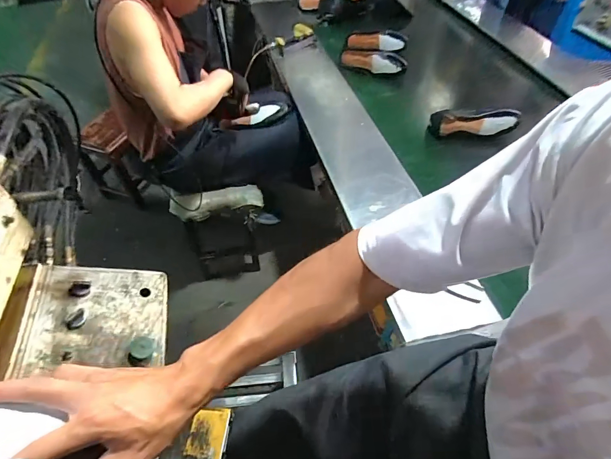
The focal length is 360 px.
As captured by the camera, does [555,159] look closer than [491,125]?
Yes

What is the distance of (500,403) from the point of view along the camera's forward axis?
1.211 ft

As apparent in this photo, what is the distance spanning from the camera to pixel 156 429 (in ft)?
1.051

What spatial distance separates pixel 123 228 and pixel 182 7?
0.986m

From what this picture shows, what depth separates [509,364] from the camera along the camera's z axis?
34.8cm

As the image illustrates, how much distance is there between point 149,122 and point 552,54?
231.5 centimetres

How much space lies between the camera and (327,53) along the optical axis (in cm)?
161.9

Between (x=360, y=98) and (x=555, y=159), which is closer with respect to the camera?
(x=555, y=159)

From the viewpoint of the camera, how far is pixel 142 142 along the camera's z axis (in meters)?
1.136

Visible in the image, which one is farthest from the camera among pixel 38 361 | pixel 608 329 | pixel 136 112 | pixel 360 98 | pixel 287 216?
pixel 287 216

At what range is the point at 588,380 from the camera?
0.823ft

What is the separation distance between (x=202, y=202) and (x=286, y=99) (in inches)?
19.41

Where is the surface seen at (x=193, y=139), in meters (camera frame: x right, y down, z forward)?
(-0.391, -0.313, 1.248)

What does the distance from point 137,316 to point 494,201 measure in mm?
650

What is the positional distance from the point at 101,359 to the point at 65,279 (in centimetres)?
17.5

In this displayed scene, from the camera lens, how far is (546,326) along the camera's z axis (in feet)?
0.964

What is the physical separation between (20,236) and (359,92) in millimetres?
1231

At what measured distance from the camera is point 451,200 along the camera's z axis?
1.025 ft

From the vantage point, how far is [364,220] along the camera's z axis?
37.21 inches

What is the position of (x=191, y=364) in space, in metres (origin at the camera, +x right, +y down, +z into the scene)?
(-0.112, 0.133, 0.353)

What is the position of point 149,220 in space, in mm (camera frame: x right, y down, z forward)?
(-723, -44, 1659)

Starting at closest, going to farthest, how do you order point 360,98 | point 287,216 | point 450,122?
point 450,122
point 360,98
point 287,216

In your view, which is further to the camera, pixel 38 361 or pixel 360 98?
pixel 360 98
